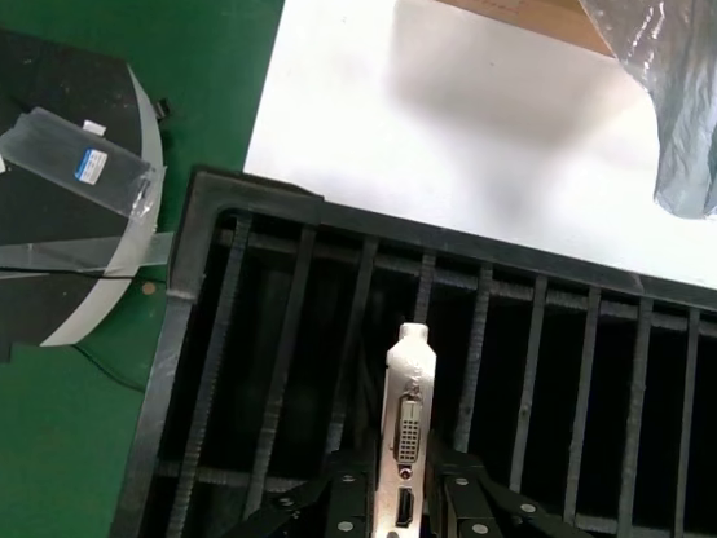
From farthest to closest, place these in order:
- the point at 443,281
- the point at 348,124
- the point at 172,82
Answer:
1. the point at 172,82
2. the point at 348,124
3. the point at 443,281

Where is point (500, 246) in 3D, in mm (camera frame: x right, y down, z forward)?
(91, -15, 322)

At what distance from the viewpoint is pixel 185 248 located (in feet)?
0.934

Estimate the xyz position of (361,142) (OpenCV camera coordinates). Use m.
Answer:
(0.003, -0.116, 0.463)

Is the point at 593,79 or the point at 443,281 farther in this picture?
the point at 593,79

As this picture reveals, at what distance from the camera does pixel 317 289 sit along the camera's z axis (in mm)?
408

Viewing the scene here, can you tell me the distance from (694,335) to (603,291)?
0.080 metres

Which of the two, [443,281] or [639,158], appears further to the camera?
[639,158]

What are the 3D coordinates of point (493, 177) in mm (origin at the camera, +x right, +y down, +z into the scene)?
(129, -87, 477)

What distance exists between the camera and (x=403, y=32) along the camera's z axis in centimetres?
48.0

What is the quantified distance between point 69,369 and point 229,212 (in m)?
0.919

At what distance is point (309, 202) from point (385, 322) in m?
0.140

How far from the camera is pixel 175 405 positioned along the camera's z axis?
0.951ft

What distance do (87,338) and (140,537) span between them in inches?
34.85

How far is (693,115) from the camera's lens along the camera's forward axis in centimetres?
22.3

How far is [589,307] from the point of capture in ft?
1.117

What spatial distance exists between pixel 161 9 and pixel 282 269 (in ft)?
3.269

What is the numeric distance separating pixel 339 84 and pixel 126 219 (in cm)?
54.1

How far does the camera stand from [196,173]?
0.287 meters

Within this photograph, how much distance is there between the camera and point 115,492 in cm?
102.5

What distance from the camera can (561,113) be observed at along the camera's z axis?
0.493 meters

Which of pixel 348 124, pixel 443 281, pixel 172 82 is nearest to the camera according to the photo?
pixel 443 281

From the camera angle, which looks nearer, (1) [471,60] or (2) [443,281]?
(2) [443,281]
